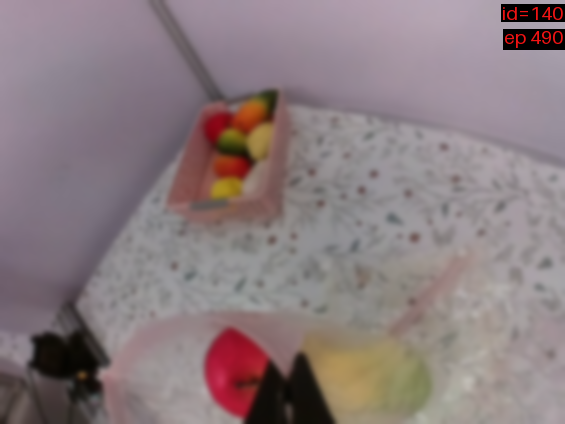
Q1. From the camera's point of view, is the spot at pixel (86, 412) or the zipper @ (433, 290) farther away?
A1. spot at pixel (86, 412)

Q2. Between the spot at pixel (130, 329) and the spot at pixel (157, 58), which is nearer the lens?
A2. spot at pixel (130, 329)

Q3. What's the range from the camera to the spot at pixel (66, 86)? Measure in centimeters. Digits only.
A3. 50.6

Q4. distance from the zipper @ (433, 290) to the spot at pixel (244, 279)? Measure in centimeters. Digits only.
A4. 29.8

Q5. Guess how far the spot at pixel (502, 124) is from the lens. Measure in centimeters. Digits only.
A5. 43.7

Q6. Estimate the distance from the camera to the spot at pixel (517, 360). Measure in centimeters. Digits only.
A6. 27.7

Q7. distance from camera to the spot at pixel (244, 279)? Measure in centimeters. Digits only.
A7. 49.1

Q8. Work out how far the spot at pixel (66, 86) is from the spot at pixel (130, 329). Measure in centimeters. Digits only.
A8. 54.1

